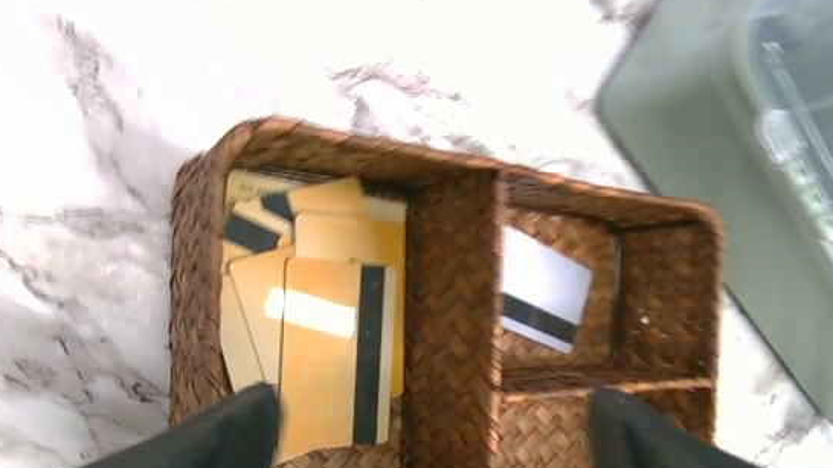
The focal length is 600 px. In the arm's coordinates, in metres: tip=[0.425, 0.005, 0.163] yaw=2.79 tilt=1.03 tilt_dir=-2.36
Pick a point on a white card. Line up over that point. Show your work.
White card: pixel (545, 308)
Going straight down, the gripper lands at: (268, 373)
Error right in the image ≈ 0.162 m
Error up in the image ≈ 0.032 m
Image right, in the arm's axes = (cos(yaw), sin(yaw)) = (cos(2.79), sin(2.79)) = (-0.939, 0.344)
Image up, in the arm's axes = (-sin(yaw), cos(yaw)) = (-0.344, -0.939)
Move = error right * image right + error up * image up = 0.162 * (-0.939, 0.344) + 0.032 * (-0.344, -0.939) = (-0.163, 0.026) m
Target = tip + move = (0.425, 0.005) + (-0.163, 0.026) = (0.262, 0.031) m
Distance to move = sqrt((-0.163)^2 + 0.026^2) = 0.165 m
Already lined up (within 0.02 m)? 0.165 >= 0.02, so no
